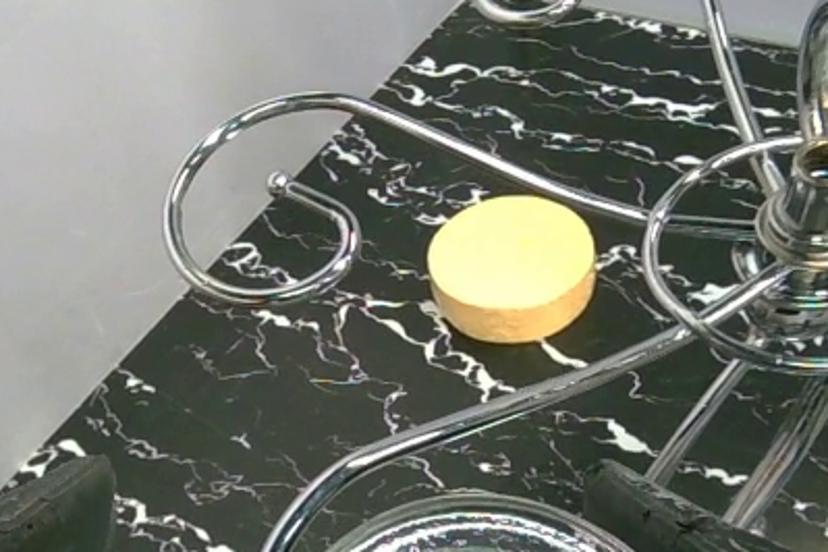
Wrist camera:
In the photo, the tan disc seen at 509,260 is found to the right of the gripper.
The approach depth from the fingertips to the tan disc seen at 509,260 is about 32 centimeters.
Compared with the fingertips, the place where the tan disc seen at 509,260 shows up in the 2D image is higher.
